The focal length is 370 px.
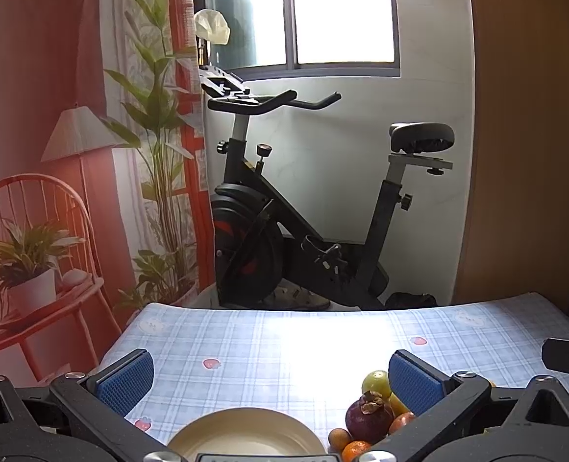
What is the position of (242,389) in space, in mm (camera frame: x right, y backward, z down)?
(-60, -493, 228)

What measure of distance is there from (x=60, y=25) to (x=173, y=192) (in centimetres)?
64.3

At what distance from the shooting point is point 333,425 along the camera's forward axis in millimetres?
421

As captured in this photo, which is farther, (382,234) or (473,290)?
(382,234)

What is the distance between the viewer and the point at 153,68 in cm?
99.0

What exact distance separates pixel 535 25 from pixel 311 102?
97.8cm

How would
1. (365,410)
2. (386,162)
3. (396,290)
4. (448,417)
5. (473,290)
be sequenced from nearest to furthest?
1. (448,417)
2. (365,410)
3. (473,290)
4. (386,162)
5. (396,290)

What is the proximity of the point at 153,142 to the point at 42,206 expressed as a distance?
0.408 metres

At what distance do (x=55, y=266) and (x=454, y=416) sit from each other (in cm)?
94.5

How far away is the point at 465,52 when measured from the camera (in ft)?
3.714

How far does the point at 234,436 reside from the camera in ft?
1.317

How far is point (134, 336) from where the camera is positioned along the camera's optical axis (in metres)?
0.616

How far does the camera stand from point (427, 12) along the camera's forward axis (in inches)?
44.92

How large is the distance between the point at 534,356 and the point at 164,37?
125.5 centimetres

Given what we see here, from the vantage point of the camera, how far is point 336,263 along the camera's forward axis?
41.94 inches

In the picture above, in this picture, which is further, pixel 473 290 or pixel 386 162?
pixel 386 162

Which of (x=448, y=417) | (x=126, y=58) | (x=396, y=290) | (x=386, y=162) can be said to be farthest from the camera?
(x=396, y=290)

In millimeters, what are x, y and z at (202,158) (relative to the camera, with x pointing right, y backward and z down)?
(-284, -1243, -255)

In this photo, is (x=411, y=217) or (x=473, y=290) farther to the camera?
(x=411, y=217)

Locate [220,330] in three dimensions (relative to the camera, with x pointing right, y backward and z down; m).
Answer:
(-0.115, -0.636, 0.177)

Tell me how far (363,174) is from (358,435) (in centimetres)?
118.8

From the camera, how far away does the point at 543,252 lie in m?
0.673

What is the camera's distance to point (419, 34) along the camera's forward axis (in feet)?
3.850
